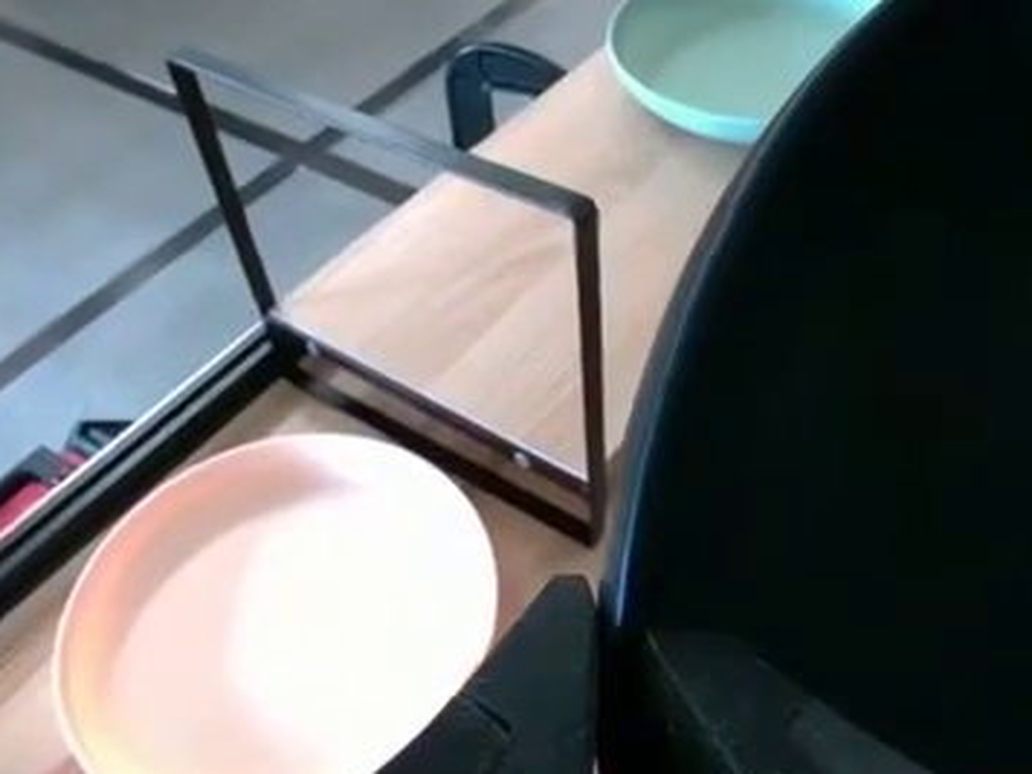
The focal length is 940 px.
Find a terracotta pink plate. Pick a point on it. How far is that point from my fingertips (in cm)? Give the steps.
Where the fingertips would meet: pixel (617, 624), depth ~ 11.0 cm
Terracotta pink plate: pixel (282, 601), depth ~ 42.2 cm
Ahead = object depth - fingertip depth = 42.2 - 11.0 = 31.2 cm
Right of the fingertips ~ -12.2 cm
Down from the fingertips ~ 4.4 cm
Straight-line distance = sqrt(ahead**2 + right**2 + down**2) = sqrt(31.2**2 + (-12.2)**2 + 4.4**2) = 33.8 cm
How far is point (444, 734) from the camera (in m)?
0.068
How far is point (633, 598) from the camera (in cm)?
9.4
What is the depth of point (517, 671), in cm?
8.0
